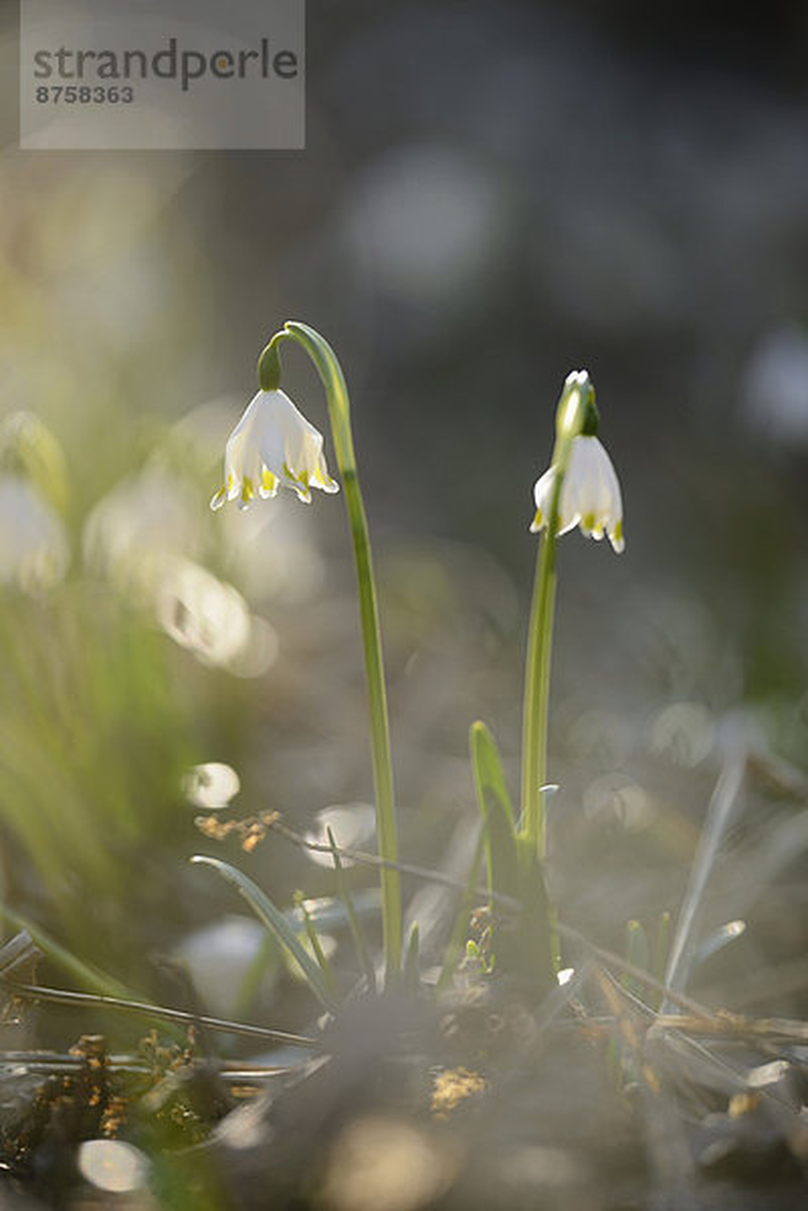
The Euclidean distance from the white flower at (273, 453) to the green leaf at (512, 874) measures 10.2 centimetres.
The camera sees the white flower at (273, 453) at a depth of 36.7 centimetres.
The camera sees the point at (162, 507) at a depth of 52.8 centimetres.
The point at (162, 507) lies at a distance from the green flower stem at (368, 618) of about 17.8 centimetres.
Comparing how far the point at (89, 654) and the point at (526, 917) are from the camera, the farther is the point at (89, 654).
